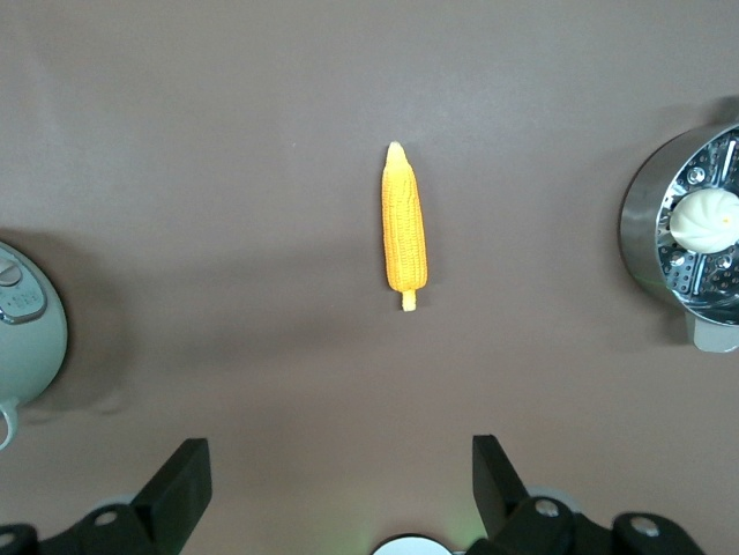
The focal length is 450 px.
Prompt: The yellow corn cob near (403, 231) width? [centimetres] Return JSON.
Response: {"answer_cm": 4.6}

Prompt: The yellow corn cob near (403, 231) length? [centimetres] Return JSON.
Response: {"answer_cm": 20.8}

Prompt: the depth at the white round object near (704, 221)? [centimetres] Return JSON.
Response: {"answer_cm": 54.3}

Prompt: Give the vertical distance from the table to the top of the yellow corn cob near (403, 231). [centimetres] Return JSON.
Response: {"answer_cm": 3.8}

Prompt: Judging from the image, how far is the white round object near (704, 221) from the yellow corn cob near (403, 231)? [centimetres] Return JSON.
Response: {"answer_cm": 37.1}

